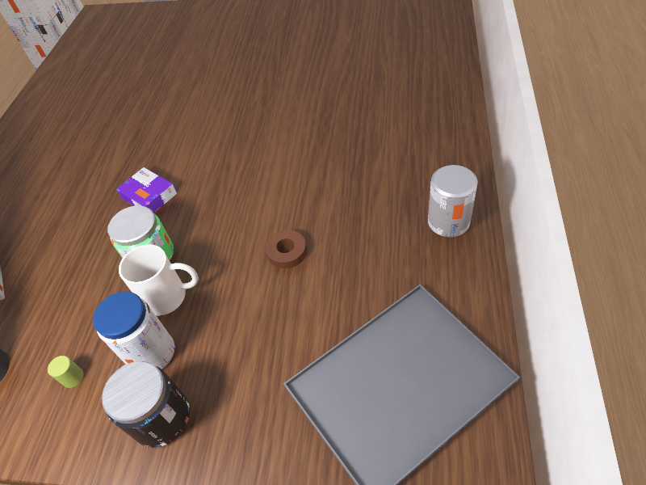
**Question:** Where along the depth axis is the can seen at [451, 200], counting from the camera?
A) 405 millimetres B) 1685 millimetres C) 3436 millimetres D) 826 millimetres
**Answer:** D

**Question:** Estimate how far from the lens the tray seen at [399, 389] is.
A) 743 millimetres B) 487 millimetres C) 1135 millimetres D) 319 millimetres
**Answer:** A

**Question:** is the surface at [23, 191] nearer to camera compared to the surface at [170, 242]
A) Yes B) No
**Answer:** B

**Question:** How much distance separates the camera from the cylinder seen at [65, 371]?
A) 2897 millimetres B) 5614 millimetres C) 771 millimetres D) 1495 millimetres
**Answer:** C

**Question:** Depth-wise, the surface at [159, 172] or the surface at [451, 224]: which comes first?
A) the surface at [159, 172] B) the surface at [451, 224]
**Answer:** B

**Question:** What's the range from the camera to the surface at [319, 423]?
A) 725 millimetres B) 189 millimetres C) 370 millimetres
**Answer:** A

